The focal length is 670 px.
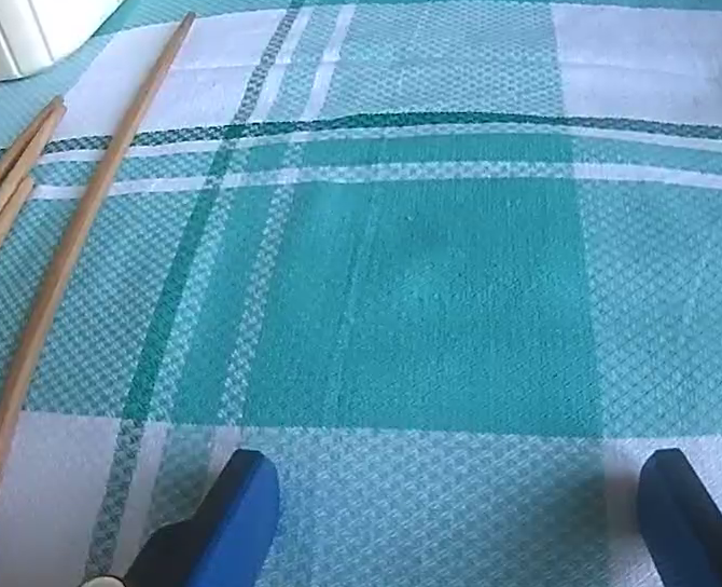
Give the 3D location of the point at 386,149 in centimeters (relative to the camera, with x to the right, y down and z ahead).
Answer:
(0.7, -4.0, 18.1)

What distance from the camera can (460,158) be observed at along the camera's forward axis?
17.4 cm

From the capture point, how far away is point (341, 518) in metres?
0.119

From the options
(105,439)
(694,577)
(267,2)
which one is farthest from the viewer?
(267,2)

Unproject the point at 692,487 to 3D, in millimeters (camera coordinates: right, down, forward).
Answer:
(51, 31, 92)

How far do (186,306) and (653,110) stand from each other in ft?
0.471

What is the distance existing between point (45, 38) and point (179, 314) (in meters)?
0.157

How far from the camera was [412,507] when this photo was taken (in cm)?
11.8

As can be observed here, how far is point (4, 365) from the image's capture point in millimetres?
151

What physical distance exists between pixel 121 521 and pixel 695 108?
7.53 inches

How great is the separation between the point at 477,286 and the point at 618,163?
0.187ft

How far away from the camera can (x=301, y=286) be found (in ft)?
0.506

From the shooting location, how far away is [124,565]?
4.63 inches

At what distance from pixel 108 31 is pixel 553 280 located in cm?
21.6

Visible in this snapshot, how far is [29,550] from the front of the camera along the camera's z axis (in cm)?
12.1

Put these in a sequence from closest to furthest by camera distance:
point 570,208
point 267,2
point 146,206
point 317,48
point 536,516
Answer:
point 536,516
point 570,208
point 146,206
point 317,48
point 267,2

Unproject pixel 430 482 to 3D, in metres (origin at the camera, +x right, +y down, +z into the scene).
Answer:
(0.013, 0.036, 0.121)

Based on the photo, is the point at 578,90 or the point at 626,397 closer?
the point at 626,397

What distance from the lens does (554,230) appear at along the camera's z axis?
0.507ft

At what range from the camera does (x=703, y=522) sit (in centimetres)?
8.3

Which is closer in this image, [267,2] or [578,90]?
[578,90]

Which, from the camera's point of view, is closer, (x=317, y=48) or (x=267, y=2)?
(x=317, y=48)

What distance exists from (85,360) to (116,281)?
24mm
